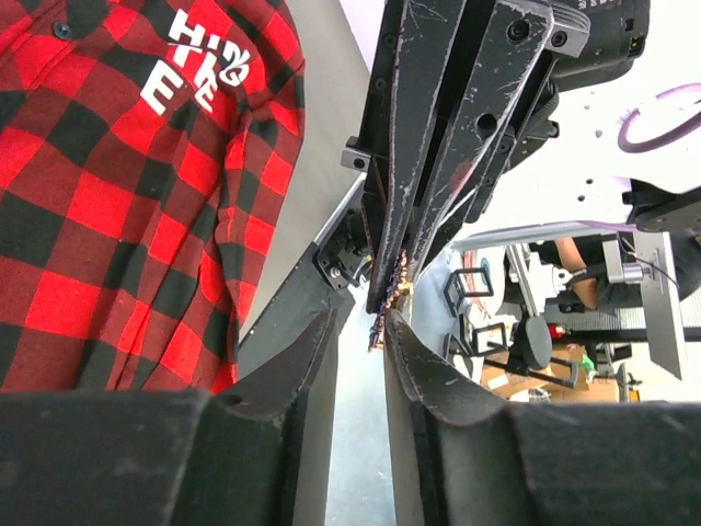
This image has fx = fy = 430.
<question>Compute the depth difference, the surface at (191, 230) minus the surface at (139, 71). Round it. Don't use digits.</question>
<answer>Two inches.</answer>
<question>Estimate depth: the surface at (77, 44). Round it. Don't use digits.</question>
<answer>Twelve inches.</answer>
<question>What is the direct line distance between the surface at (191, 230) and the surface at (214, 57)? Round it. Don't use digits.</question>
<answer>Six inches.</answer>
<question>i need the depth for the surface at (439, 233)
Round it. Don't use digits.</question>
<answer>Eight inches.</answer>
